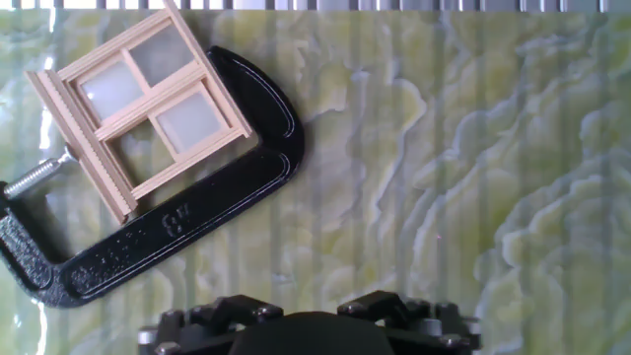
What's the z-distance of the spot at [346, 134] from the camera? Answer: The camera sees the spot at [346, 134] at a depth of 425 mm.
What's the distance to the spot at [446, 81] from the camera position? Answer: The spot at [446, 81] appears at a camera distance of 427 mm.
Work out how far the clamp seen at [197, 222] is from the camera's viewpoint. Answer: The camera sees the clamp seen at [197, 222] at a depth of 410 mm.
